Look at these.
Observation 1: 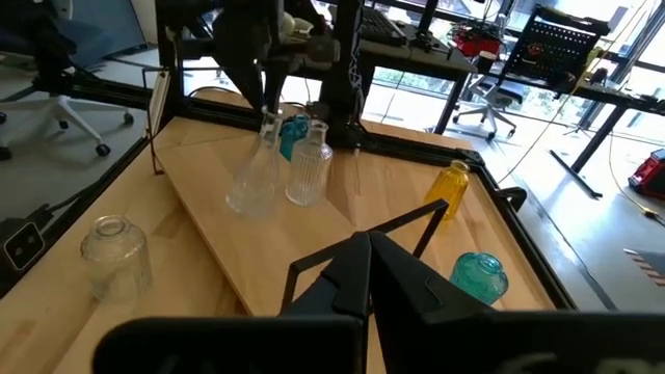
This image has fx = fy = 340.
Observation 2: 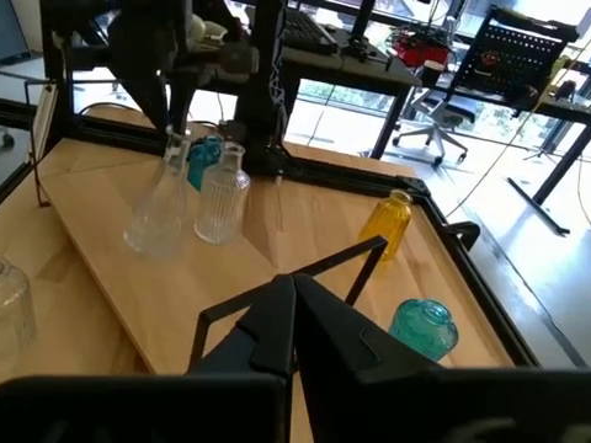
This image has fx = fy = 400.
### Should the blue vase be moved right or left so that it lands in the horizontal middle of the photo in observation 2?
left

